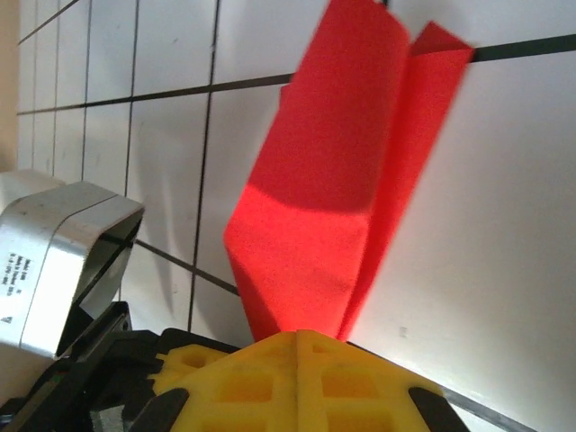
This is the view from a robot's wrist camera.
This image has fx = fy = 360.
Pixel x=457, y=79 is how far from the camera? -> about 4.1 inches
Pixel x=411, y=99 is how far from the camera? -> about 4.3 inches
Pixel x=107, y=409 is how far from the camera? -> about 4.4 inches
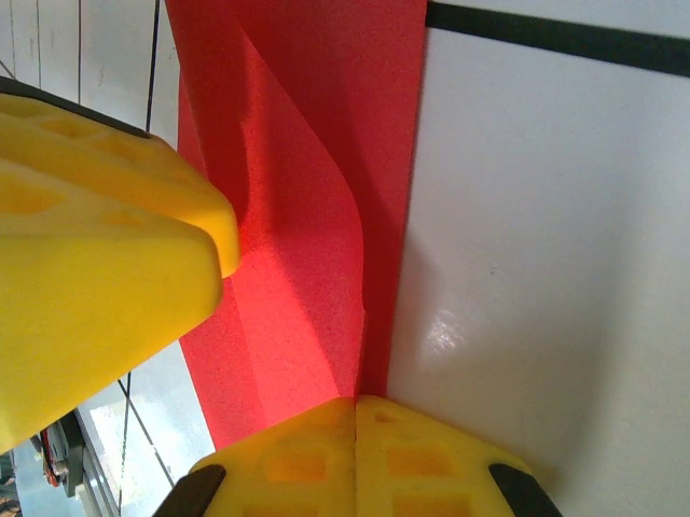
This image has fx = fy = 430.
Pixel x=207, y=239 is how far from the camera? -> about 2.8 inches
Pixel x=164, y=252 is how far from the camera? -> about 2.5 inches
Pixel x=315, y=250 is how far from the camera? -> about 3.9 inches
